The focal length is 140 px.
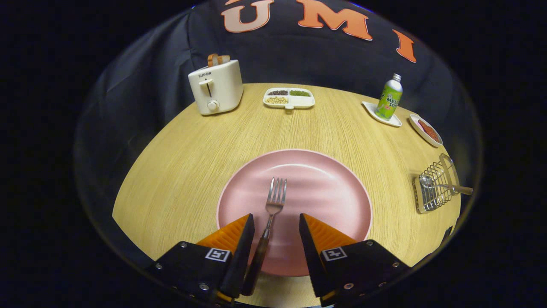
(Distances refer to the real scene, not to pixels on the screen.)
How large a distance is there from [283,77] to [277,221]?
760 millimetres

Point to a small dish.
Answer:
(425, 130)

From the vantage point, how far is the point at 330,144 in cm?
28.3

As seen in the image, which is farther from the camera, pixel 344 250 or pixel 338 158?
pixel 338 158

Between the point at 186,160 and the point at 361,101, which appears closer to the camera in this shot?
the point at 186,160

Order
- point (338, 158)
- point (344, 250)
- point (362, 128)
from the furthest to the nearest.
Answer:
point (362, 128) > point (338, 158) > point (344, 250)

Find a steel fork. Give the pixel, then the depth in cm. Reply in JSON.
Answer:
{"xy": [273, 201], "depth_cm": 19.2}

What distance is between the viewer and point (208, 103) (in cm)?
33.7

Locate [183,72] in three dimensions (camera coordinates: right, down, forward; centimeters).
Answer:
(-55.4, -58.7, 51.9)

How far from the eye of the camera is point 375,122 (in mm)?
349

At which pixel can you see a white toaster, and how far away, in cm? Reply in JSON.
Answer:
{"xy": [216, 87], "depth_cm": 30.5}

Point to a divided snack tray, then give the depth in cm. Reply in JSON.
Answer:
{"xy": [288, 98], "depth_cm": 40.6}

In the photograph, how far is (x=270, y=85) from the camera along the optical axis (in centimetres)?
55.8

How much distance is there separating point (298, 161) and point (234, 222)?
15.4 centimetres

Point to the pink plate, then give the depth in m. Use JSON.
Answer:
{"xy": [324, 188], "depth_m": 0.206}

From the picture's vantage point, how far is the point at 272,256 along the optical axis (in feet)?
0.460

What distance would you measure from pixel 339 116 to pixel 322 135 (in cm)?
12.4

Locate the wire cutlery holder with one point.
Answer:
[436,186]

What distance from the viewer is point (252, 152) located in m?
0.273

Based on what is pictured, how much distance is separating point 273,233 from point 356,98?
61.9 centimetres

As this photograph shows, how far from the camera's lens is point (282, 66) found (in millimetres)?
573

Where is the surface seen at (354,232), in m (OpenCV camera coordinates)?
(0.108, 0.115, 0.147)

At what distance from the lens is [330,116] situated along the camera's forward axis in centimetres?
36.2
